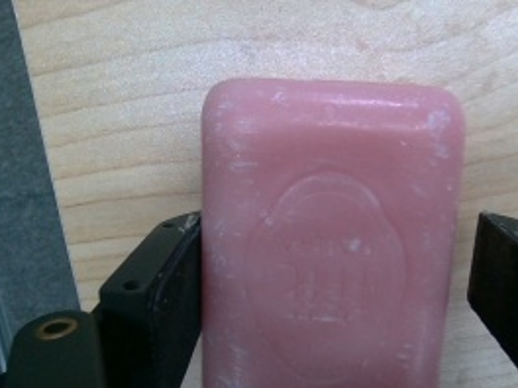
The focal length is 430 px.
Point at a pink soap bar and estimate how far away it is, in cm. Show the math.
Position in the image: (334, 153)
Endpoints: (204, 255), (450, 265)
Apparent size = √((450 - 204)² + (265 - 255)²) = 246 px
Physical size ≈ 4.6 cm
Depth = focal length · physical size / apparent size = 430 · 4.6 / 246 = 8.0 cm
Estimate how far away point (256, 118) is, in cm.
7.3
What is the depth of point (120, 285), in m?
0.066
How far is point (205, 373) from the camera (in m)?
0.090
